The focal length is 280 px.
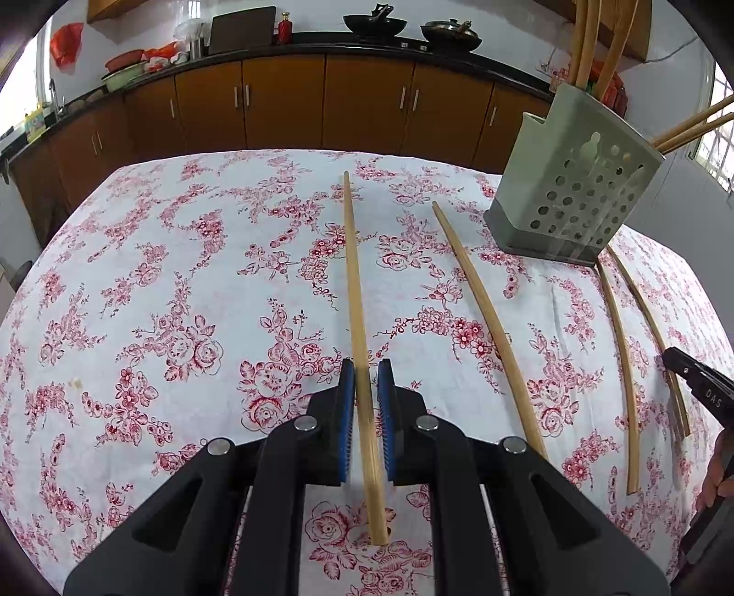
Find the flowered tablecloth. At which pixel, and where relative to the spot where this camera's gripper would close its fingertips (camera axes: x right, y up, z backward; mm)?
[183,284], offset (-116, 43, -22)

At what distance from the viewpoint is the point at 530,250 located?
21.1 cm

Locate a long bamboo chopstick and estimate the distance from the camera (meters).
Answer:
(354,284), 0.168 meters

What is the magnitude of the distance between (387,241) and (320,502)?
166mm

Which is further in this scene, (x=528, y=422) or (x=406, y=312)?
(x=406, y=312)

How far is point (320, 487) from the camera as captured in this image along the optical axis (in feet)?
0.319

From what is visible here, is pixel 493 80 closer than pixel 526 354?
No

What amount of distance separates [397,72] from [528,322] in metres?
1.260

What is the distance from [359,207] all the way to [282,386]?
153 mm

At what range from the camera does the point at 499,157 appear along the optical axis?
1.234 m

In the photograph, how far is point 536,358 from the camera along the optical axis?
147 millimetres

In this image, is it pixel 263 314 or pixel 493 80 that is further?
pixel 493 80

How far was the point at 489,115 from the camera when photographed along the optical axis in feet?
3.486

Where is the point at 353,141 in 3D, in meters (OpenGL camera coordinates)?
(-0.059, 0.749, -1.212)

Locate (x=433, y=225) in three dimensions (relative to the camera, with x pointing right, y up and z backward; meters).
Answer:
(0.054, 0.058, -0.218)

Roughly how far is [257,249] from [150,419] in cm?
12.6

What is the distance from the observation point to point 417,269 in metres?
0.183

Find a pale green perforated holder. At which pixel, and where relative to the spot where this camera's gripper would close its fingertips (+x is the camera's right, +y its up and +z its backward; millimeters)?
(573,201), offset (161, 109, -37)

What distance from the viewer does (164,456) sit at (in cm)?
8.9

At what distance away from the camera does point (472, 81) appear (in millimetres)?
940
